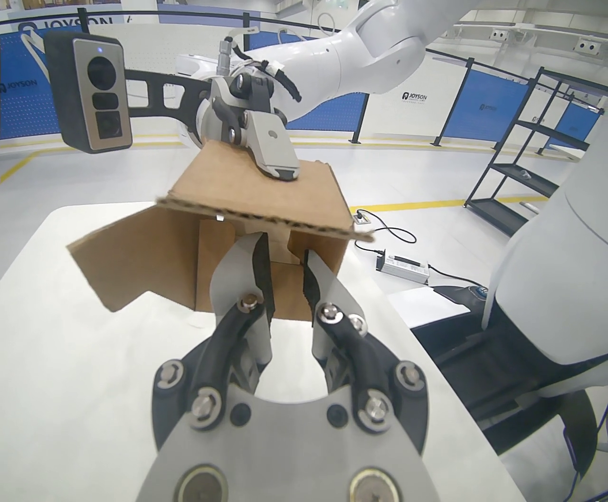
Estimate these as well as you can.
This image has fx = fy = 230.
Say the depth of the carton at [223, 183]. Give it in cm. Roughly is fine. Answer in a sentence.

The carton at [223, 183] appears at a camera distance of 10 cm.

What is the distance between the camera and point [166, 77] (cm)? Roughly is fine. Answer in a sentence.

The distance from the camera to point [166, 77] comes out to 18 cm.

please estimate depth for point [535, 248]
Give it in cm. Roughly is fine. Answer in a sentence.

Along the camera's viewing axis, point [535, 248] is 29 cm out.

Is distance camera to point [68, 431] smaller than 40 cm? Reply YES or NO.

YES

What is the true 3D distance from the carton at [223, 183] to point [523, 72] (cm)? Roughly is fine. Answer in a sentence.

The straight-line distance between the carton at [223, 183] and point [523, 72] is 561 cm.

